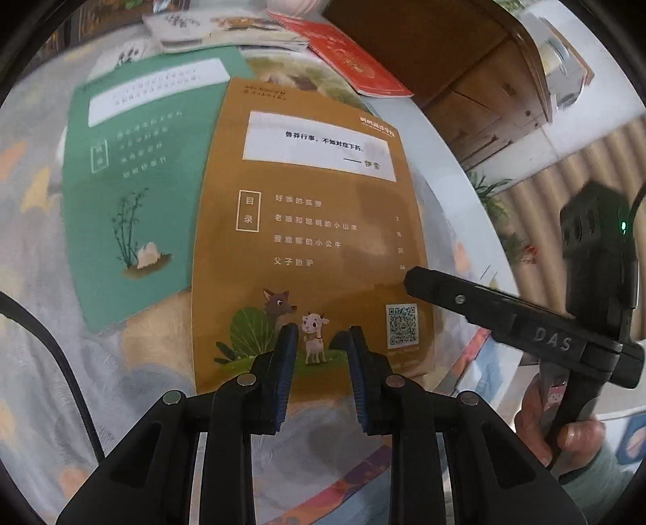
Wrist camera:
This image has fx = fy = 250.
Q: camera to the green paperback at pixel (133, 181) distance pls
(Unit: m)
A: about 0.113 m
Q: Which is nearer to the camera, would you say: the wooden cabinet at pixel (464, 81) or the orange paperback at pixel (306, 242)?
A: the orange paperback
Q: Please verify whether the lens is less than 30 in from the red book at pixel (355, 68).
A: yes
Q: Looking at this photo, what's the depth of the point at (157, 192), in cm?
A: about 11.9 cm
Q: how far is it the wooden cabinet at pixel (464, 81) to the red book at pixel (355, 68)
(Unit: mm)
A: about 168 mm
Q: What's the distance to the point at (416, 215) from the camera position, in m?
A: about 0.195 m
